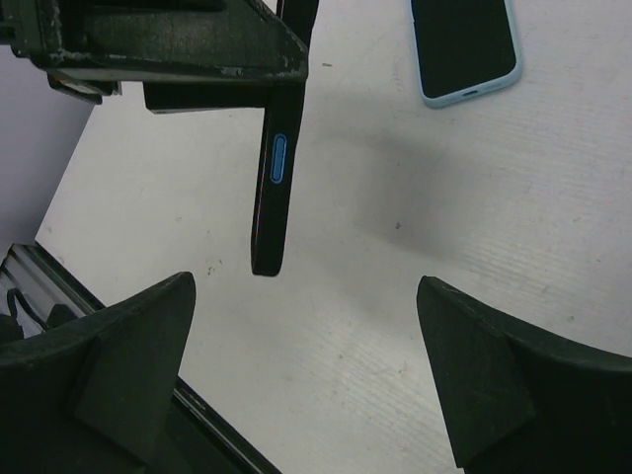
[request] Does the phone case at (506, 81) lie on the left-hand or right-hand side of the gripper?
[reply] Right.
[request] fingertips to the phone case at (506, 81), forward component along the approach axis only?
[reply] 190 mm.
